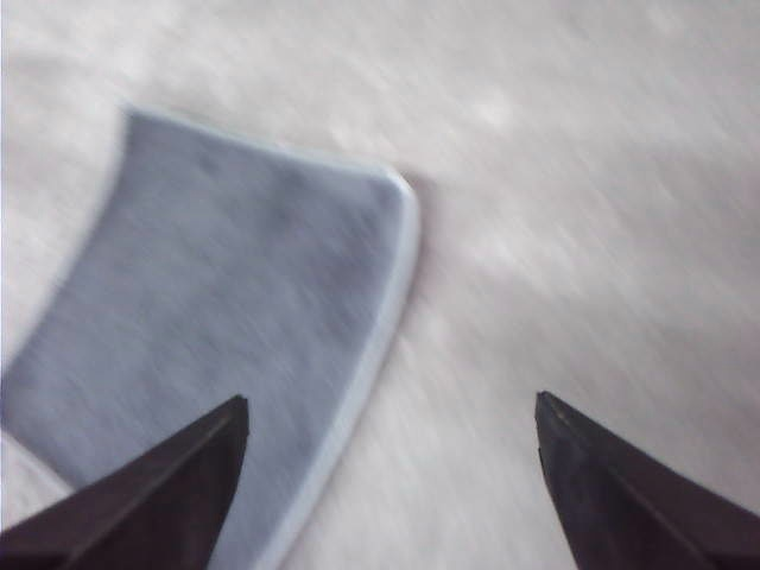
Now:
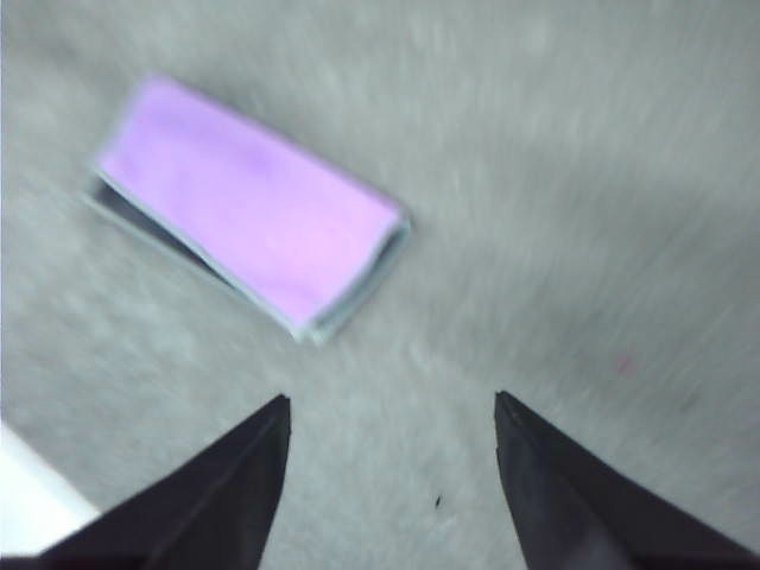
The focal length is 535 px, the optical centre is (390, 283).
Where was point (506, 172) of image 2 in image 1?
[473, 346]
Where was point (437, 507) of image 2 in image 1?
out of view
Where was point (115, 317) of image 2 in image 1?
out of view
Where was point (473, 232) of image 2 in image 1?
[434, 444]
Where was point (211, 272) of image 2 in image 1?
hidden
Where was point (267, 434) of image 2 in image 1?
on the gripper
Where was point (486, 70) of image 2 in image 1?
[435, 198]
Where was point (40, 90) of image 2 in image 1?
out of view
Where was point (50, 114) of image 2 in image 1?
out of view
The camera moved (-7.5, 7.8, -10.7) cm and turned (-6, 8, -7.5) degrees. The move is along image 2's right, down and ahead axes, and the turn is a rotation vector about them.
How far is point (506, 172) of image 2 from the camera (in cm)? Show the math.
Same point in image 1: (473, 346)
Lens distortion: small
With the camera's turn undone = (473, 346) rotated by (6, -8, 7.5) degrees = (392, 295)
Shift in y = 295 − 172 = 123 px
Pixels from centre = 295 − 283 = 12 px
Depth = (focal length × move down − pixels from centre × move ahead) ÷ shift = (535 × 7.8 − 12 × (-10.7)) ÷ 123 = (4173 − (-128.4)) ÷ 123 = 4301.4 ÷ 123 = 35.0 cm
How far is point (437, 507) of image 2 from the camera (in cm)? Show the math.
Same point in image 1: out of view, so can't triangulate
Estimated depth ≈ 30.3 cm
